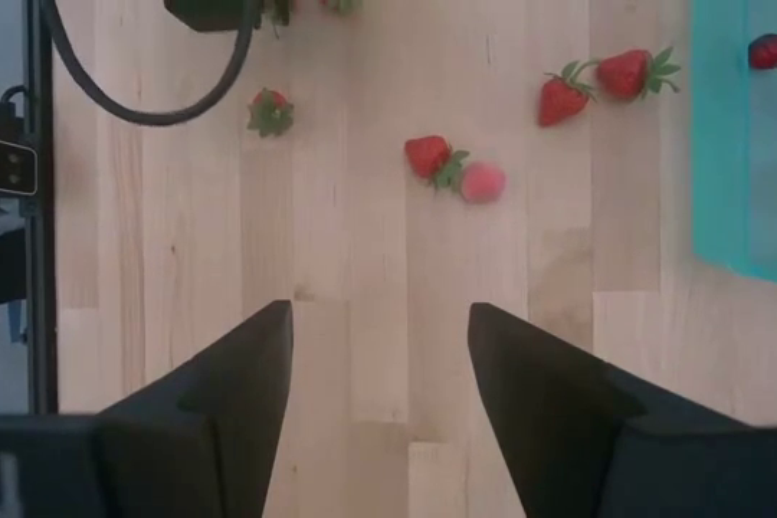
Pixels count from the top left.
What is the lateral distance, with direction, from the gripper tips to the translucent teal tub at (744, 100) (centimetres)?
From here, 28.2 centimetres right.
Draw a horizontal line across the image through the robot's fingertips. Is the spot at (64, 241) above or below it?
The spot at (64, 241) appears above the robot's fingertips in the image.
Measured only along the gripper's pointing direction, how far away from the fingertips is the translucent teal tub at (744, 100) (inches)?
I'd say 10.0 inches.
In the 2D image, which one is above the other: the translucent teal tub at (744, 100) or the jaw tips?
In the 2D image, the translucent teal tub at (744, 100) is above the jaw tips.
